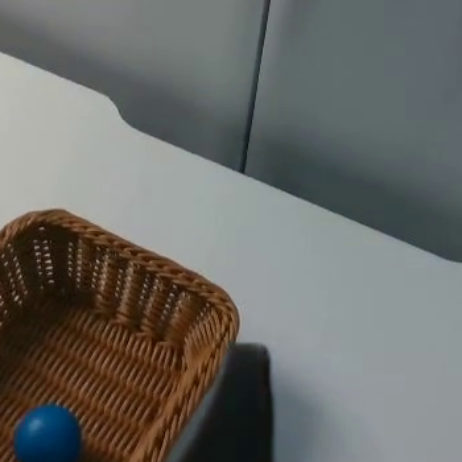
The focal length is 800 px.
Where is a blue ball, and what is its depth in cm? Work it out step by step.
Location: (49, 429)
Edge pixels: (15, 441), (81, 441)
Size in pixels = 81 - 15 = 66 px
True size: about 4.2 cm
Depth = focal length * true size / size in pixels = 800 * 4.2 / 66 = 50.9 cm
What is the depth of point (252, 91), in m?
0.799
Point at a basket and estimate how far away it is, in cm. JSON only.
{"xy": [64, 314], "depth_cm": 63.2}
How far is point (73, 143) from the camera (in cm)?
79.5
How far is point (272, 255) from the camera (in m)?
0.712
